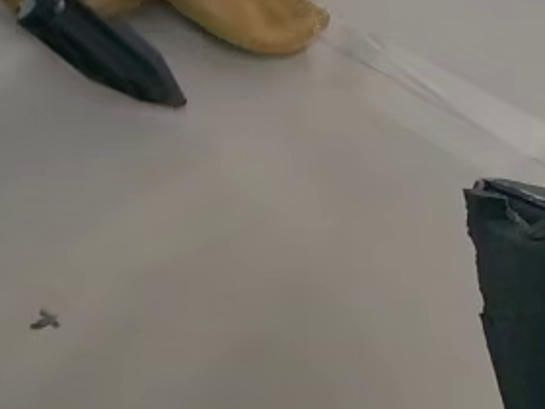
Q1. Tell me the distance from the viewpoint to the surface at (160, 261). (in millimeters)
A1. About 257 mm.

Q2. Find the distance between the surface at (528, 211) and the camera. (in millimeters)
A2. Roughly 94 mm.

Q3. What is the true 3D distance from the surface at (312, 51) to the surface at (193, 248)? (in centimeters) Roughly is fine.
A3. About 14 cm.

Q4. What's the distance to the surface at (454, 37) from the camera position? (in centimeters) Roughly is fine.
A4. I'd say 42 cm.

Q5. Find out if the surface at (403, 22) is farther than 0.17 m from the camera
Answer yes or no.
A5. Yes

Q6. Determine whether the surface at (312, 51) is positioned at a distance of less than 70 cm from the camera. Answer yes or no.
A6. Yes

